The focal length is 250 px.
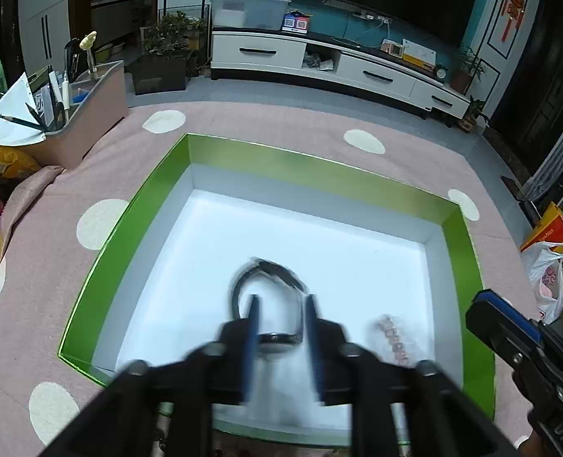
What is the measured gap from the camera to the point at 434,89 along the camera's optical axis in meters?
1.465

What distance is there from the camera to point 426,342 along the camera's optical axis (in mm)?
191

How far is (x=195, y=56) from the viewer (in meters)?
1.381

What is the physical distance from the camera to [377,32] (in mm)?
1394

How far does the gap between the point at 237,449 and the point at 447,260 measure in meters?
0.247

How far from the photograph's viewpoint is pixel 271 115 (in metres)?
0.387

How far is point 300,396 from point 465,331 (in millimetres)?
144

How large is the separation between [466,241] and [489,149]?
265.2cm

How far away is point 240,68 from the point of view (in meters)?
1.426

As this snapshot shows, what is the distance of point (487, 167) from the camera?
4.971 feet

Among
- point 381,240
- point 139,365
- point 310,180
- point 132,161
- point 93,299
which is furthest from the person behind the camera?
point 132,161

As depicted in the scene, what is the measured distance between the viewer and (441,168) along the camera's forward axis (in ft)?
1.281

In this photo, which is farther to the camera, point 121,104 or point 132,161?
point 121,104

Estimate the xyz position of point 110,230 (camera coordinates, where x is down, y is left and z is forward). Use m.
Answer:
(0.000, 0.176, 0.217)

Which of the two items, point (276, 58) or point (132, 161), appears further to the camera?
point (276, 58)

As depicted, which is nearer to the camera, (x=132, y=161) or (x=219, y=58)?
(x=132, y=161)

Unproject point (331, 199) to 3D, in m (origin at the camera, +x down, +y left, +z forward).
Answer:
(-0.028, -0.048, 0.240)

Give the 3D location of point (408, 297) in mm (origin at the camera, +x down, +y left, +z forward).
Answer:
(66, -125, 220)

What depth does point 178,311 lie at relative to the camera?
181mm

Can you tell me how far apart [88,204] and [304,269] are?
253 millimetres

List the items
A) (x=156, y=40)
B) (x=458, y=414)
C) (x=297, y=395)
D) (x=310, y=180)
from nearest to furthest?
1. (x=458, y=414)
2. (x=297, y=395)
3. (x=310, y=180)
4. (x=156, y=40)

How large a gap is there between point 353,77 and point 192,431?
73.93 inches

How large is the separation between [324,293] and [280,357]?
68 millimetres
